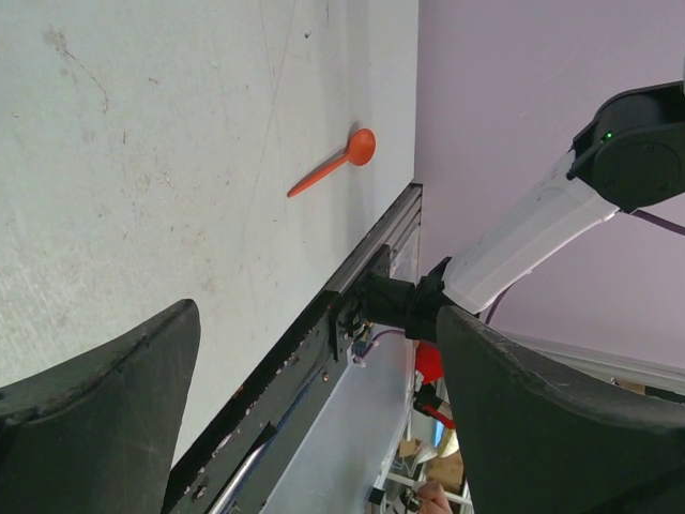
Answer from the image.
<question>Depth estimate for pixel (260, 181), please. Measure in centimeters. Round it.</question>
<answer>36 centimeters</answer>
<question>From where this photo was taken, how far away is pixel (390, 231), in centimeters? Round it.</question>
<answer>71 centimeters</answer>
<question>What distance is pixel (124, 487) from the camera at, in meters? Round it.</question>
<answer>0.09 meters</answer>
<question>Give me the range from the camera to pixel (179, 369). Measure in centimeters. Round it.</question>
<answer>13 centimeters</answer>
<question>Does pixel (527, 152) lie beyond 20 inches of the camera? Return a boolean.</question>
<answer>true</answer>
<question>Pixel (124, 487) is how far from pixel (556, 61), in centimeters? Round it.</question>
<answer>76 centimeters</answer>
